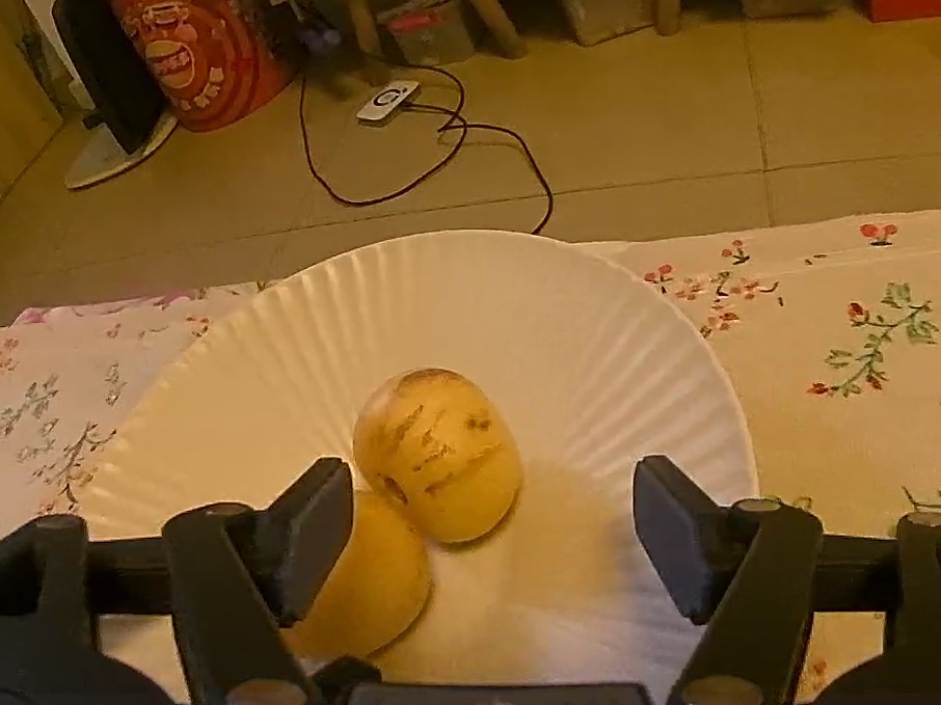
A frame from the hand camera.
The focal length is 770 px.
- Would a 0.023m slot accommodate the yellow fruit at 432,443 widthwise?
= No
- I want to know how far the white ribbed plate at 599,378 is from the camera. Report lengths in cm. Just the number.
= 22.2
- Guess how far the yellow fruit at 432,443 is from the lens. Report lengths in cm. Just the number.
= 19.9
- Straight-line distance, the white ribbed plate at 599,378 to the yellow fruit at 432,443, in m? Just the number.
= 0.054
